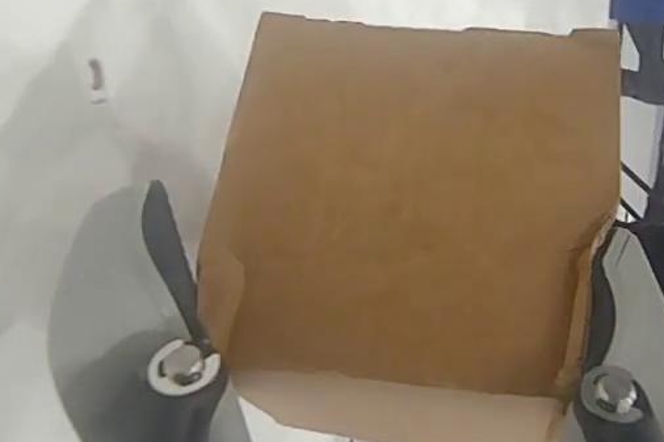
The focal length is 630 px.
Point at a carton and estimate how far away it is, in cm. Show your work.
Position in the image: (411, 218)
Edges: (216, 187), (588, 253)
Size in pixels = sqrt((588 - 216)^2 + (253 - 187)^2) = 378 px
Physical size ≈ 7.4 cm
Distance = focal length * physical size / size in pixels = 630 * 7.4 / 378 = 12.3 cm
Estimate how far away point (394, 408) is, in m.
0.12
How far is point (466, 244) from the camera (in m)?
0.12
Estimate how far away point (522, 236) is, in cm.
12.2
